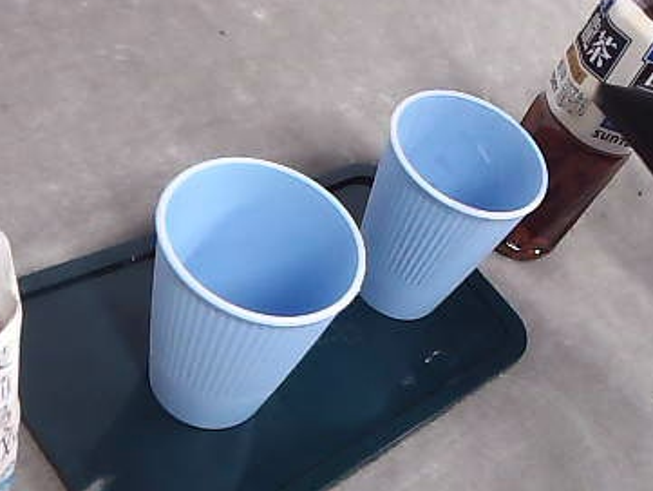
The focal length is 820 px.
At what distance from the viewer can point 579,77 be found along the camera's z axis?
43.5 cm

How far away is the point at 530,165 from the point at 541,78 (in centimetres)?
29.0

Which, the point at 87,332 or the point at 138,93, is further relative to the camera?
the point at 138,93

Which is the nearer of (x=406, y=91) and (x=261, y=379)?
(x=261, y=379)

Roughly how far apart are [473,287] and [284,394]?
14.9cm

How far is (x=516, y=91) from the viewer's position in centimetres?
65.7

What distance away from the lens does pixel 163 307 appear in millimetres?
330

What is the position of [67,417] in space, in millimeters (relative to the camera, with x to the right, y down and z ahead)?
(-114, 77, 370)

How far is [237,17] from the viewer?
0.60 meters

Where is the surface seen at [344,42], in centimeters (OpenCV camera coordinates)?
(1.4, -14.9, 62.3)

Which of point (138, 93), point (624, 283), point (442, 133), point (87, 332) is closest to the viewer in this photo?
point (87, 332)

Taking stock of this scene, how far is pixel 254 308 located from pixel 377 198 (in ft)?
0.28

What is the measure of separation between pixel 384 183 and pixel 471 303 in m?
0.12

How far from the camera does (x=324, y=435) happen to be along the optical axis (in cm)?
40.3

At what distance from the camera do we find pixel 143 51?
0.55 metres

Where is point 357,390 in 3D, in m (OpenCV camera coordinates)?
(0.016, 0.076, 0.426)

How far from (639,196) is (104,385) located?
430 millimetres

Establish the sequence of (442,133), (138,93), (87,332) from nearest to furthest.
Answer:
(87,332)
(442,133)
(138,93)

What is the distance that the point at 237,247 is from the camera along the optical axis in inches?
14.83

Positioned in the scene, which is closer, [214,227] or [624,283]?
[214,227]

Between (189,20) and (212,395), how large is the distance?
1.026 ft

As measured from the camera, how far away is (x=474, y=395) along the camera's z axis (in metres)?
0.45

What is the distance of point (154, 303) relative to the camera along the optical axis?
1.124 feet
